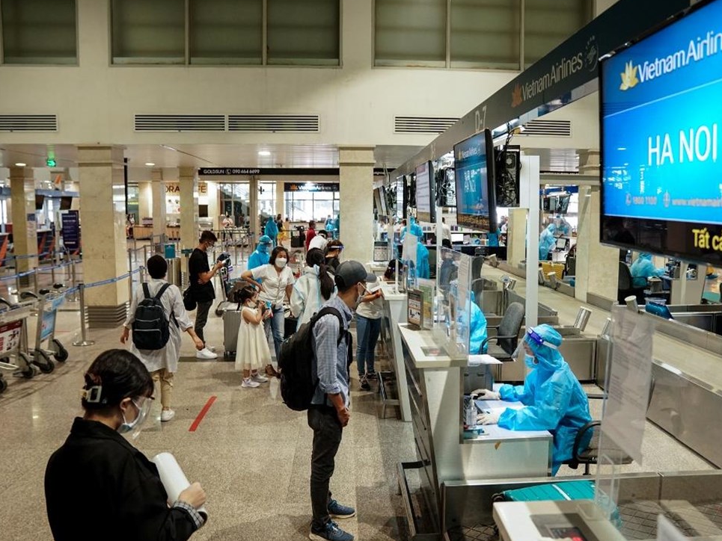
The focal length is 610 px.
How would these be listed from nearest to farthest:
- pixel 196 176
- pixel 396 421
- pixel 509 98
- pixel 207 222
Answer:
1. pixel 509 98
2. pixel 396 421
3. pixel 196 176
4. pixel 207 222

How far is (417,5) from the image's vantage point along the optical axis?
33.4ft

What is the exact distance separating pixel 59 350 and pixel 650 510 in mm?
7976

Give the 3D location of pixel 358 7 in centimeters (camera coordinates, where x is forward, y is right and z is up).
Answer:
(1000, -5, 429)

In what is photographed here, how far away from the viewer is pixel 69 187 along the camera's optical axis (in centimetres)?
3631

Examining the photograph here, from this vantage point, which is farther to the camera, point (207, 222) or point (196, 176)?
point (207, 222)

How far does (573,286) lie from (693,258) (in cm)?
1141

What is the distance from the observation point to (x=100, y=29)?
10040 mm

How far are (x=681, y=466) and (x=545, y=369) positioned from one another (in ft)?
6.84

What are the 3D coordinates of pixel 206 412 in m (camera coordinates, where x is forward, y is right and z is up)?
(6.45, -1.59, -1.47)

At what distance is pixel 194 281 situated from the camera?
8801mm

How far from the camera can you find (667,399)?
6407 millimetres

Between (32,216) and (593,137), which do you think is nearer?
(593,137)

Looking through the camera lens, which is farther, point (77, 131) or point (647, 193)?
point (77, 131)

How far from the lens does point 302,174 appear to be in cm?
2059

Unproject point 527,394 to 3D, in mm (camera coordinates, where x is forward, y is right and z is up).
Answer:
(4275, 1172, -874)

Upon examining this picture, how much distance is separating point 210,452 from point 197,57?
7162 mm

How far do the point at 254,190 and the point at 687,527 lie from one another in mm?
22795

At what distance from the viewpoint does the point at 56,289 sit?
873cm

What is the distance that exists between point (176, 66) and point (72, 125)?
1.94m

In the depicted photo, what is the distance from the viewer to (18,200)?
16.7 m

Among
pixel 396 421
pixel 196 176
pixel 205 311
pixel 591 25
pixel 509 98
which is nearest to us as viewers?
pixel 591 25

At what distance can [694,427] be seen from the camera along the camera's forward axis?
5.54m
